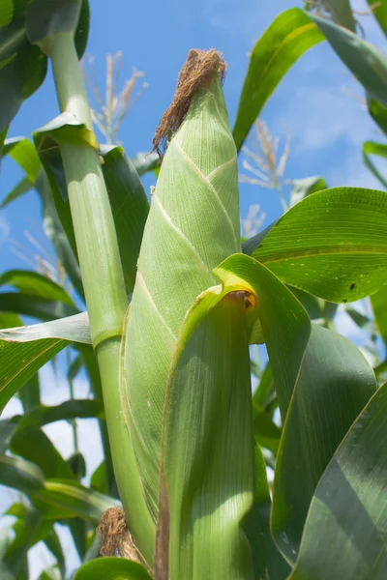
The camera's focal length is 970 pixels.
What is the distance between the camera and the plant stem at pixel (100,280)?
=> 22.6 inches
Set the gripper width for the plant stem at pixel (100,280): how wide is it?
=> 0.9 inches
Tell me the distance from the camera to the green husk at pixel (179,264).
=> 20.6 inches
